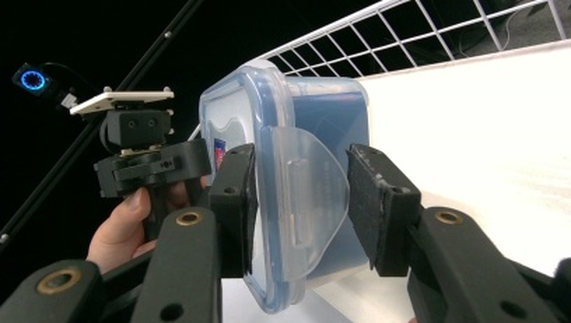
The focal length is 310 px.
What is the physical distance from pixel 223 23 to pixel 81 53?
19.12 inches

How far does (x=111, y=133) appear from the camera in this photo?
24.2cm

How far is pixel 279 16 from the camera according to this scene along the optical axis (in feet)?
4.036

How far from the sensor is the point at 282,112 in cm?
9.7

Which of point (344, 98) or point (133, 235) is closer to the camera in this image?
point (344, 98)

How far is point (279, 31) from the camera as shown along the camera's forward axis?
4.070ft

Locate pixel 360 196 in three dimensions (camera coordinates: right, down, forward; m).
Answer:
(0.023, 0.011, 0.096)

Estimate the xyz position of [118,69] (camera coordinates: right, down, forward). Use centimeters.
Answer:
(-56.5, -31.3, 101.9)

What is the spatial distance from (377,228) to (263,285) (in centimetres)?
5.9

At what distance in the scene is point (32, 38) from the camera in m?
0.888

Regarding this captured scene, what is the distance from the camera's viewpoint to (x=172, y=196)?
25.2 cm

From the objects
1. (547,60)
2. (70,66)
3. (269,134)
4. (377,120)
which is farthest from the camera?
(70,66)

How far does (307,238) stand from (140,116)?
202mm

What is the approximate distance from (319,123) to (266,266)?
0.055m

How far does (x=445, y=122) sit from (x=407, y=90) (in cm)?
4.1

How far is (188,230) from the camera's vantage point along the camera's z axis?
0.066 meters

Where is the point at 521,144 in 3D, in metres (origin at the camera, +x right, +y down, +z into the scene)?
(0.104, -0.007, 0.133)

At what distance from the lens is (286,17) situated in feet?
4.081

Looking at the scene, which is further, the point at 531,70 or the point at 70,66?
the point at 70,66

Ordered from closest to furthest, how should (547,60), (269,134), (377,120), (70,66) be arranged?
1. (269,134)
2. (547,60)
3. (377,120)
4. (70,66)

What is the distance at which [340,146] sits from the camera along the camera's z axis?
0.121m

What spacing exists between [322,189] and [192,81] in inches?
43.97

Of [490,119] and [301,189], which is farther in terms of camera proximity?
[490,119]
